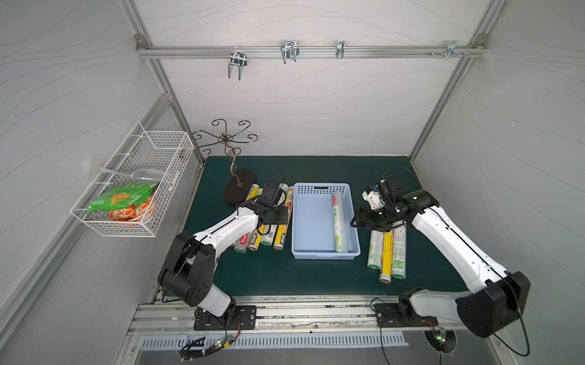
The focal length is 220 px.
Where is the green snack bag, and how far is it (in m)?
(134, 193), 0.561 m
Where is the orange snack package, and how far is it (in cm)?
(134, 212), 63.5 cm
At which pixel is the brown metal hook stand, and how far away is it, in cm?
(226, 139), 85.8 cm
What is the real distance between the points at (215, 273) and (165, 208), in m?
0.336
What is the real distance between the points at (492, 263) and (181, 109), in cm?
117.8
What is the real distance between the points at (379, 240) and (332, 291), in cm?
27.0
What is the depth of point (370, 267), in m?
0.845
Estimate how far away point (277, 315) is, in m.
0.757
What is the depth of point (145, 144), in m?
0.772
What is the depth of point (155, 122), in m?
0.832
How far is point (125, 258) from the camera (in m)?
0.714
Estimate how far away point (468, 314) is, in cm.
44.4
